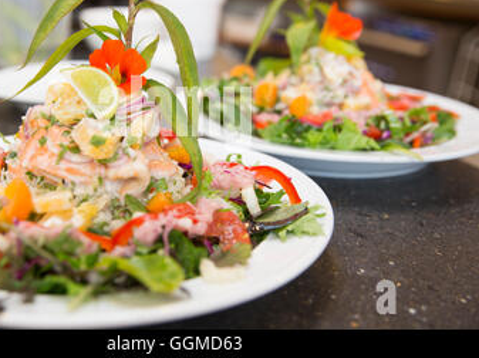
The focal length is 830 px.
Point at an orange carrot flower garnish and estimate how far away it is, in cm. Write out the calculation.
Pixel: (120, 64)
Edge pixels: (98, 49), (144, 83)
Size in the image = sqrt((144 - 98)**2 + (83 - 49)**2) = 57 px
Physical size ~ 4.3 cm
Depth = focal length * physical size / size in the image = 830 * 4.3 / 57 = 62.6 cm
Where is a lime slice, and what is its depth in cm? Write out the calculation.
Pixel: (94, 90)
Edge pixels: (74, 68), (114, 114)
Size in the image = sqrt((114 - 74)**2 + (114 - 68)**2) = 61 px
Physical size ~ 4.4 cm
Depth = focal length * physical size / size in the image = 830 * 4.4 / 61 = 59.9 cm
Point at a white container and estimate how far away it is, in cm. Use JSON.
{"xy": [16, 13], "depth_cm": 112.9}
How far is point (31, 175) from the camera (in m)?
0.630
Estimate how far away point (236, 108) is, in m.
0.882
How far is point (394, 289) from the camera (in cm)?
60.1
